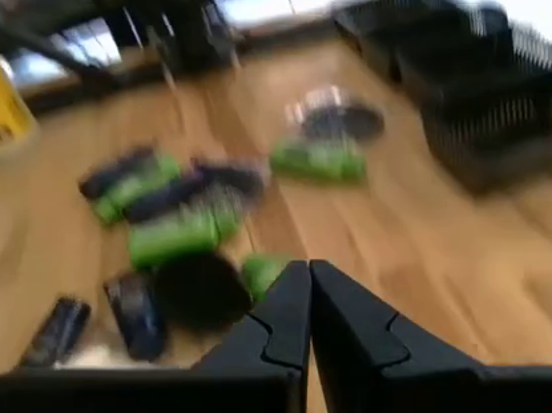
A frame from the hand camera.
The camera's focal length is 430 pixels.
Q1. Which is nearer to the camera, would you say: point 335,233 or point 349,376?
A1. point 349,376

Q2. Determine whether point 387,48 is located at a distance greater than 100 centimetres from the camera. Reply YES or NO.
A2. NO

Q3. Does point 430,45 appear deeper in the image than point 377,174? Reply YES or NO.
A3. YES

Q4. depth of point 116,229
[cm] No need to be exact. Spell it out.
A4. forty-four centimetres

Q5. Estimate depth: point 16,207. [cm] No need to be exact. Spell it out.
A5. fifty centimetres

Q6. Roughly how far is point 116,229 from point 349,376 in the actual scene in cm? No need to be exact. Spell it out.
A6. forty centimetres

